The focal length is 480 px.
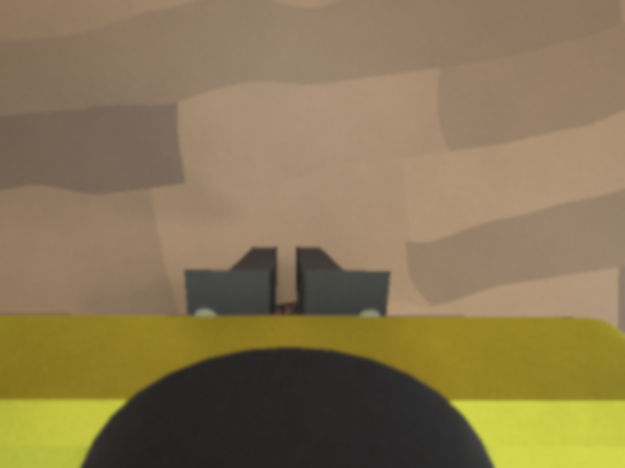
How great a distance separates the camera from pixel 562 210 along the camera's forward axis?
172 mm

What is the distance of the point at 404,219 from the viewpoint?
17.0 cm

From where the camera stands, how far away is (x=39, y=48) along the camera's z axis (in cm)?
14.9

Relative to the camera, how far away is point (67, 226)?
164 mm

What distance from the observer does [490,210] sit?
170 mm

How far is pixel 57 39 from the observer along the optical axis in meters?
0.148

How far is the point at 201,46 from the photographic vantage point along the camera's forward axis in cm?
15.1

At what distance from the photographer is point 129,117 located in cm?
15.6

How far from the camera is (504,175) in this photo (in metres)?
0.167
